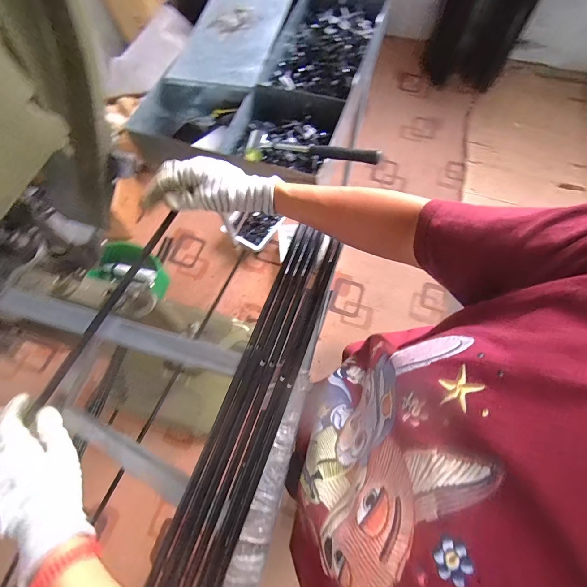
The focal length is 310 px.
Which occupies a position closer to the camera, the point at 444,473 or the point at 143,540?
the point at 444,473

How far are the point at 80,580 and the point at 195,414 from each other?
0.988 meters

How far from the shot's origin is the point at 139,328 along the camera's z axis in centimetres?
39.4

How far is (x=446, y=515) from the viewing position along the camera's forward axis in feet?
0.514

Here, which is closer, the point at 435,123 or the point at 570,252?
the point at 570,252

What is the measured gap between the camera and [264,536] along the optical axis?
1.027ft

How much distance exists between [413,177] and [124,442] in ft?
6.057

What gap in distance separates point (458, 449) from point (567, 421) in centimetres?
5.3

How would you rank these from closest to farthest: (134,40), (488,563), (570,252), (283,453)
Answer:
(488,563) → (570,252) → (283,453) → (134,40)

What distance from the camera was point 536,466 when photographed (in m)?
0.138

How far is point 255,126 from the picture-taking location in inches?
26.11

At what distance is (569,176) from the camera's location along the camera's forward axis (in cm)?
179.1

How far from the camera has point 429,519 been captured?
0.161 metres

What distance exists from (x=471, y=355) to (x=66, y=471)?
0.374m

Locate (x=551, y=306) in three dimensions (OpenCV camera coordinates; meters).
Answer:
(0.157, 0.008, 0.189)

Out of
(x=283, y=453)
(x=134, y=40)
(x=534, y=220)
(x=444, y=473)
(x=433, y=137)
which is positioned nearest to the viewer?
(x=444, y=473)

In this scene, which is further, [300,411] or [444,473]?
[300,411]

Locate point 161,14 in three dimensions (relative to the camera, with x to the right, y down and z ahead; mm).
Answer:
(-673, -1428, 1596)

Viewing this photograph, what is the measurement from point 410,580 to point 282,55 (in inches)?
38.08

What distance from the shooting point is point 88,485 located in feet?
3.693

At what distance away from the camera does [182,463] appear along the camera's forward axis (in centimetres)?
121.2

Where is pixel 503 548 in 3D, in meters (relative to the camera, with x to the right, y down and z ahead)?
(0.090, 0.109, 0.133)

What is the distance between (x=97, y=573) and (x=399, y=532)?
262 mm
